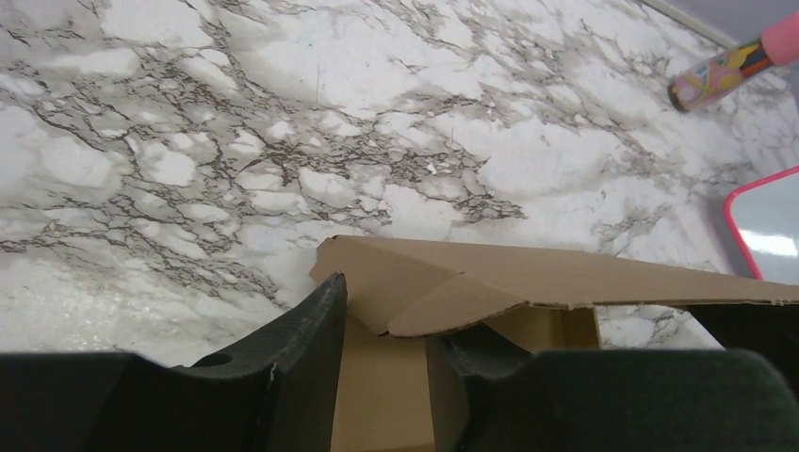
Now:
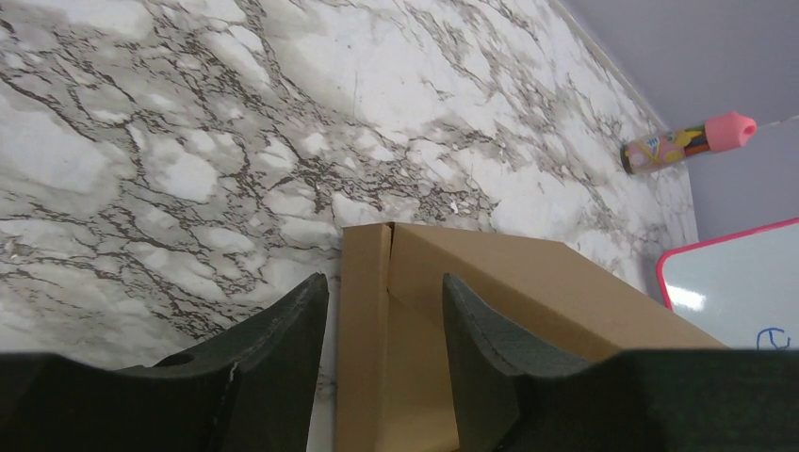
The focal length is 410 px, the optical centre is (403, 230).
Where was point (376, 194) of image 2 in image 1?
[343, 165]
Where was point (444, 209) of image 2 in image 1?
[419, 171]
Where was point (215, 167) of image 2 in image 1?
[193, 159]
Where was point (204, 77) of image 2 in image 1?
[181, 93]
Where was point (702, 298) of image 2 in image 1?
[791, 241]
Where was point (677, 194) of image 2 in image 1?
[773, 125]
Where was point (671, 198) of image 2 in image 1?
[760, 131]
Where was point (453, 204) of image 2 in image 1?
[430, 166]
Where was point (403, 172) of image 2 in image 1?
[372, 143]
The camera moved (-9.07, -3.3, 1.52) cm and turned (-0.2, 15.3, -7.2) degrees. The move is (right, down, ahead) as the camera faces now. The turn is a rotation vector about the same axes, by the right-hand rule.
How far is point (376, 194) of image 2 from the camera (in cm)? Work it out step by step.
Match in image 1: (343, 165)
Lens distortion: small
Corrected for the turn = (343, 165) rotated by (0.2, -15.3, 7.2) degrees = (234, 144)
Disparity in x = 234 - 376 = -142 px
Pixels from centre = 234 - 403 = -169 px
Depth = (focal length * move right - pixels from centre * move ahead) / disparity = (410 * (-9.07) - (-169) * 1.52) / (-142) = (-3718.7 - (-256.88)) / (-142) = -3461.82 / (-142) = 24.4 cm
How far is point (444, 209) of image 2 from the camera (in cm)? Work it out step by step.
Match in image 1: (419, 171)
Lens distortion: small
Corrected for the turn = (419, 171) rotated by (0.2, -15.3, 7.2) degrees = (316, 164)
Disparity in x = 316 - 444 = -128 px
Pixels from centre = 316 - 403 = -87 px
Depth = (focal length * move right - pixels from centre * move ahead) / disparity = (410 * (-9.07) - (-87) * 1.52) / (-128) = (-3718.7 - (-132.24)) / (-128) = -3586.46 / (-128) = 28.0 cm
